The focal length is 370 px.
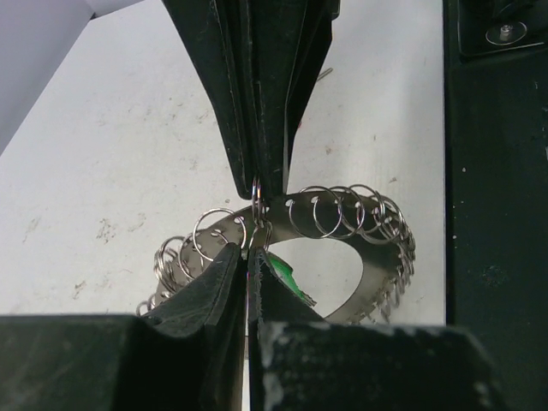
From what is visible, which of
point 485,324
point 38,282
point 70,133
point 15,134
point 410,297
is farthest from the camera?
point 15,134

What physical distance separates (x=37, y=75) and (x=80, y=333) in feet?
2.901

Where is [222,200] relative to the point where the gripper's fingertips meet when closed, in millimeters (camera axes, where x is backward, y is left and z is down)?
(-220, 41, -23)

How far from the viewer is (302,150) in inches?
14.27

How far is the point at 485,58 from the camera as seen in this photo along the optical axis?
332mm

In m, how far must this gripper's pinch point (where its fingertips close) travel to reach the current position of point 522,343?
0.181

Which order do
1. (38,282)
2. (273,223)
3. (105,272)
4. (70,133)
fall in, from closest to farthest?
(273,223) → (105,272) → (38,282) → (70,133)

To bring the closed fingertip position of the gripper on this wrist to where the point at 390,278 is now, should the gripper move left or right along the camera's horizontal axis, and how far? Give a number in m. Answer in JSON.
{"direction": "right", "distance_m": 0.073}

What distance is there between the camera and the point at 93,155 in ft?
1.668

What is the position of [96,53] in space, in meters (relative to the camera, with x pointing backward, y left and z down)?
(-0.687, 0.337, -0.288)

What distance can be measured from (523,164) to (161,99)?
1.410 feet

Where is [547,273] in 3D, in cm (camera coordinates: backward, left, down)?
(-23.1, -16.8, 4.2)

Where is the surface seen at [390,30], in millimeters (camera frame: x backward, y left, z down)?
(-402, -124, -187)

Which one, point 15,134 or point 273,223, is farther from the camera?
point 15,134

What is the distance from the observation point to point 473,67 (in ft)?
1.092

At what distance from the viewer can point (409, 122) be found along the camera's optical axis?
1.084 ft

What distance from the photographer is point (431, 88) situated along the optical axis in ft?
1.117

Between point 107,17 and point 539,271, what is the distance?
2.812 ft

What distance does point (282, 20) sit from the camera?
0.108 metres

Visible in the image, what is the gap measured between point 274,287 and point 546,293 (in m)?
0.211

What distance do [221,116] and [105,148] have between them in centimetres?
43.8

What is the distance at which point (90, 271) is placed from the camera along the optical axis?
391mm

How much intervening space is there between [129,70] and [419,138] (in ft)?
1.585

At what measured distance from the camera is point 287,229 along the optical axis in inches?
5.92

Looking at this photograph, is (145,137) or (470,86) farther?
(145,137)

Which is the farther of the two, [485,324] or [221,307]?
[485,324]

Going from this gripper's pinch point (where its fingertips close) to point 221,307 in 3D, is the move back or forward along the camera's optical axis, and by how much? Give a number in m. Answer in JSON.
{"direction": "back", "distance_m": 0.065}
